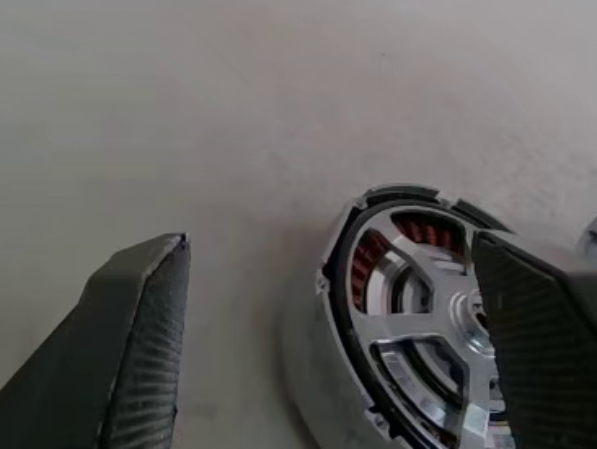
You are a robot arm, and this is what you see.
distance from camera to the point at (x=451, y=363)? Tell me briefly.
It's roughly 15.6 cm from the lens.
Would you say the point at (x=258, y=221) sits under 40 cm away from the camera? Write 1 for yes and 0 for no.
1
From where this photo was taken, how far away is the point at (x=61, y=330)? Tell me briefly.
Its depth is about 7.2 cm.
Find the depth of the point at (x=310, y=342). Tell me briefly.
Approximately 15.4 cm.
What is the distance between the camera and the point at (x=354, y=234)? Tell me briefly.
17.2 cm or so.
